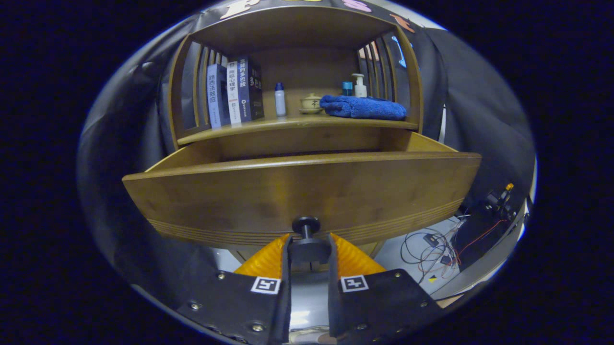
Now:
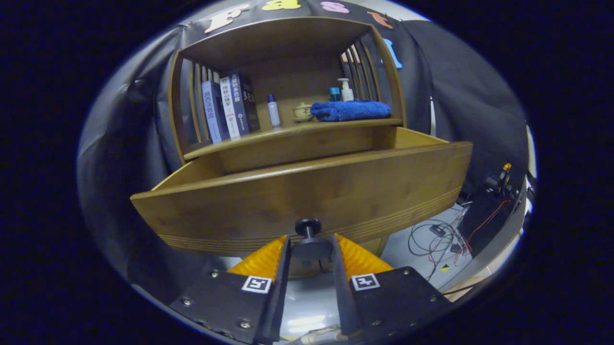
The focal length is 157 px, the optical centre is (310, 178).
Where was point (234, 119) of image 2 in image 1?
[237, 105]
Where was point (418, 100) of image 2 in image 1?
[431, 106]
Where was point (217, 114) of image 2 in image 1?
[219, 99]
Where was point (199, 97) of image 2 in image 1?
[203, 80]
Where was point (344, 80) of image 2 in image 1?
[359, 76]
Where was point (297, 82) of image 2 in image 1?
[309, 73]
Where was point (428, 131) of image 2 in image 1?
[436, 139]
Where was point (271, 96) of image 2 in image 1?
[279, 84]
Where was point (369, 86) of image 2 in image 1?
[386, 85]
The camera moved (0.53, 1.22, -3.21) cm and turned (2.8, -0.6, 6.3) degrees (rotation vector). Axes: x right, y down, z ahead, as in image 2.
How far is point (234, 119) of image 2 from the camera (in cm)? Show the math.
In image 1: (237, 105)
Lens distortion: too large to triangulate
Estimated depth ≈ 42.5 cm
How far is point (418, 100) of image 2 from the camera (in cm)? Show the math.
In image 1: (431, 106)
Lens distortion: too large to triangulate
Estimated depth ≈ 66.6 cm
